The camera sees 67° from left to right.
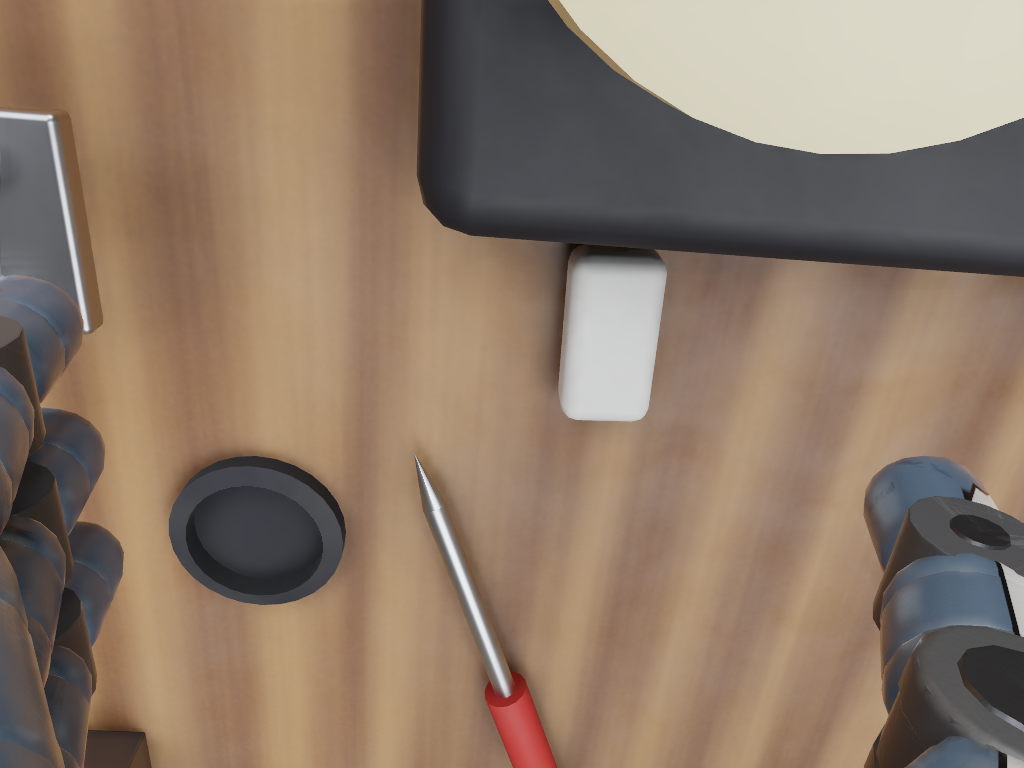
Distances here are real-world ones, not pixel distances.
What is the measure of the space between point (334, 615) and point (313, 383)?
92 mm

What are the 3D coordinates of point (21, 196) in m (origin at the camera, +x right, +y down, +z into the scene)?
(-0.105, -0.040, 0.164)

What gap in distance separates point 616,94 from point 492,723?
0.783 feet

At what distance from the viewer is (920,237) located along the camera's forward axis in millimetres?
182

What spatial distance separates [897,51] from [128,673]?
1.003 feet

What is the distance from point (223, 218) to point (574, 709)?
0.218m

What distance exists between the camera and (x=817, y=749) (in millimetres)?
310

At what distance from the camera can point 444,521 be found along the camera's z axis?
0.797ft

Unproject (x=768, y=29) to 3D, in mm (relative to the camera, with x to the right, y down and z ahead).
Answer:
(31, -43, 92)

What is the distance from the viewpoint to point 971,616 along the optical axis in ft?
0.313

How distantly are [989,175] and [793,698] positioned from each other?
0.209 meters

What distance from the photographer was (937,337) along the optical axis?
0.231 meters

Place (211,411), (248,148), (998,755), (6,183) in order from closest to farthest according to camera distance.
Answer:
(998,755)
(6,183)
(248,148)
(211,411)

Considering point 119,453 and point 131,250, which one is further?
point 119,453

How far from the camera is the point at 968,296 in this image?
0.740ft

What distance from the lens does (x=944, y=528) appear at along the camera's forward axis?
0.371 ft

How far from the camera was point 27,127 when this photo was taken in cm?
15.8

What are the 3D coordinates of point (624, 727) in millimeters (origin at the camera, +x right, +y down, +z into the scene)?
(44, 135, 302)

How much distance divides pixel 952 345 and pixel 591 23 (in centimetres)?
18.9

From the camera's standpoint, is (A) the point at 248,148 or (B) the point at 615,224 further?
(A) the point at 248,148

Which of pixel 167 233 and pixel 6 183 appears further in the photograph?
pixel 167 233

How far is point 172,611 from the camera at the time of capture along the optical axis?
27.1 centimetres

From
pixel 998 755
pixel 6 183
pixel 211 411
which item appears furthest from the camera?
pixel 211 411
